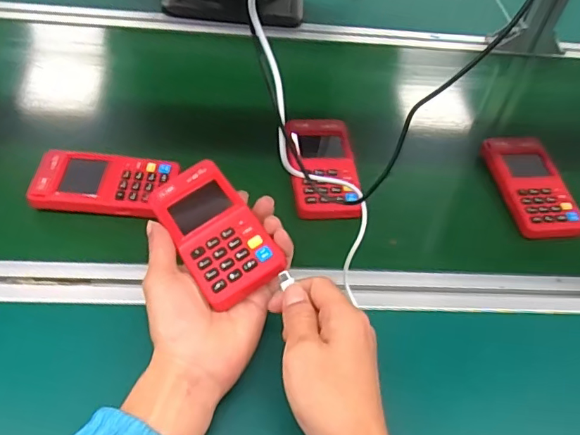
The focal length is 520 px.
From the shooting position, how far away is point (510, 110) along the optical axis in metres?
0.804

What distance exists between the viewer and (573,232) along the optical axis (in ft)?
1.708

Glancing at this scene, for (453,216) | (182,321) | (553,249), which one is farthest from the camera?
(453,216)

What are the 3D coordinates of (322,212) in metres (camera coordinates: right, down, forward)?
(0.033, -0.005, 0.524)

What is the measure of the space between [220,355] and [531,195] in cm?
36.8

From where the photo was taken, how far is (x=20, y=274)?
464mm

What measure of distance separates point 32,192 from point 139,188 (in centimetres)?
9.9

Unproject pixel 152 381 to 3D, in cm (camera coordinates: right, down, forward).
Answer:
(-9.6, 11.5, 36.2)

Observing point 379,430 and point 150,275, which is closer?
point 379,430

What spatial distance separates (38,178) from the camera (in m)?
0.505

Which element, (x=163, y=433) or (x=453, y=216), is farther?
(x=453, y=216)

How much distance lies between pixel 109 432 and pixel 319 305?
16.3cm

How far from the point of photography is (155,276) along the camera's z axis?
15.60 inches

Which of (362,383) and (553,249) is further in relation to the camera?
(553,249)

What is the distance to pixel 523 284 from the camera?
49.7 cm

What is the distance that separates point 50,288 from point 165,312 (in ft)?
0.507

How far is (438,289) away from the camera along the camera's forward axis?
0.493 m

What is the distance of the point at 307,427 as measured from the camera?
1.066 ft

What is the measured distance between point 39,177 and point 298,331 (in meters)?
0.315

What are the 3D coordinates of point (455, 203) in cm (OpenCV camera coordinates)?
(31.6, -2.8, 98.4)

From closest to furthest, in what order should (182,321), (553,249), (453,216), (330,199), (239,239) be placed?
(182,321) < (239,239) < (330,199) < (553,249) < (453,216)

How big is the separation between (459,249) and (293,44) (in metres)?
0.499

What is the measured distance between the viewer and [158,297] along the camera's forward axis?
0.385m
